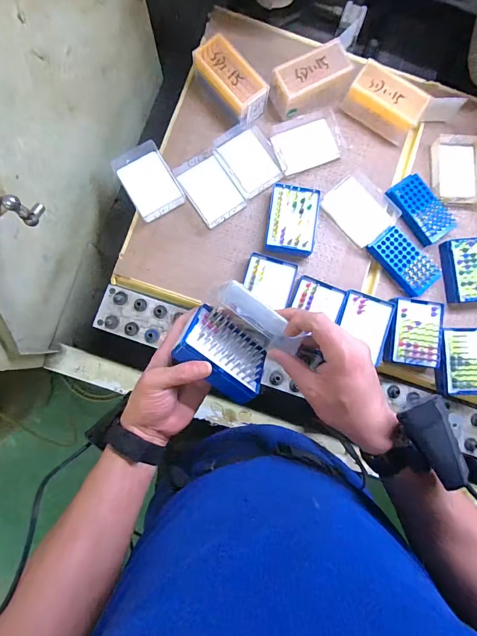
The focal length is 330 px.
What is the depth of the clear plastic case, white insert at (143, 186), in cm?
54.6
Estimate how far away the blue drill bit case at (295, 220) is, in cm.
53.9
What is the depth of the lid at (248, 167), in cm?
55.2
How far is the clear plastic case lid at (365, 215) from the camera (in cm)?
55.4
